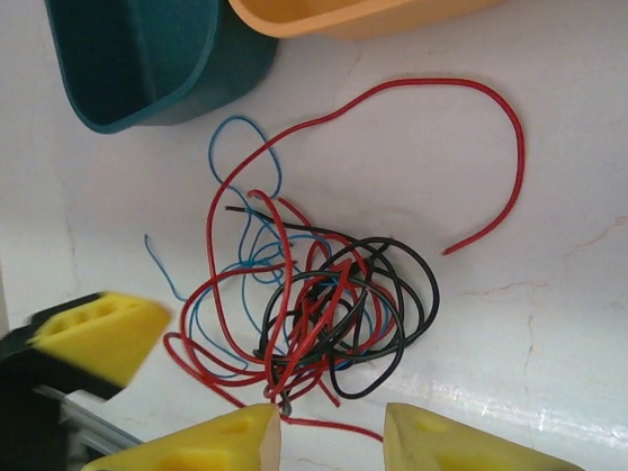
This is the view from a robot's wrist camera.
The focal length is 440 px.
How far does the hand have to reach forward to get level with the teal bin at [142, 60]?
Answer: Roughly 32.0 cm.
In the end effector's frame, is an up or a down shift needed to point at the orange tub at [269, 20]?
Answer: Up.
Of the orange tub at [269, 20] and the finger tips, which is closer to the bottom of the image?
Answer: The finger tips.
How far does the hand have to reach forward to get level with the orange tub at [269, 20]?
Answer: Roughly 18.6 cm.
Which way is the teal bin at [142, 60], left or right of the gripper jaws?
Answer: Left.
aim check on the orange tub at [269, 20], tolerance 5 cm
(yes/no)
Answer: No.
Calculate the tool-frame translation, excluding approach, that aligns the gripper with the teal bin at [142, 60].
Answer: 15.3 cm left, then 6.3 cm up.
